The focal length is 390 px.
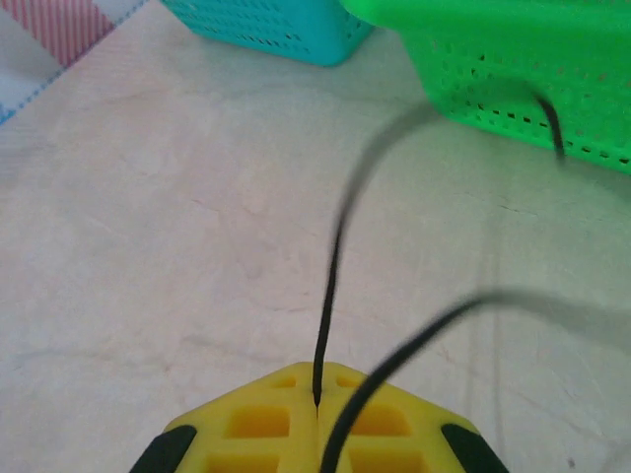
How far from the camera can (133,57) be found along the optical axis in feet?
1.371

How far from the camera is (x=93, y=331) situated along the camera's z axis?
0.246m

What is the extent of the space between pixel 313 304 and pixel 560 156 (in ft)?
0.479

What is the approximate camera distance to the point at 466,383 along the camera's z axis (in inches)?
6.29

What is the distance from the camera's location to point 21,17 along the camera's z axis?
0.461 m

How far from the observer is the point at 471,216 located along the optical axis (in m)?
0.195

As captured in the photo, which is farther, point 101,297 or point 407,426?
point 101,297

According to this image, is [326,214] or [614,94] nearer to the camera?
[614,94]

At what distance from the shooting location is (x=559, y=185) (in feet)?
0.612

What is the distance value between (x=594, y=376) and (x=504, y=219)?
0.076m

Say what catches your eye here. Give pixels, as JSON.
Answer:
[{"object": "black cable", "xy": [330, 297]}]

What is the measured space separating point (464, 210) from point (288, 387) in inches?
6.00

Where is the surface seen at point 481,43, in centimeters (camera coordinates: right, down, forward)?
(5.8, -6.6, 13.1)

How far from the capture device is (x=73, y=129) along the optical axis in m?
0.385

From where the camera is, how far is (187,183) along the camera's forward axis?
0.283m

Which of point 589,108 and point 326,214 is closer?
point 589,108

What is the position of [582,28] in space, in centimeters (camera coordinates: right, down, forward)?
(7.4, -5.8, 10.5)

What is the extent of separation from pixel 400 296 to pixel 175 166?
20.3 centimetres
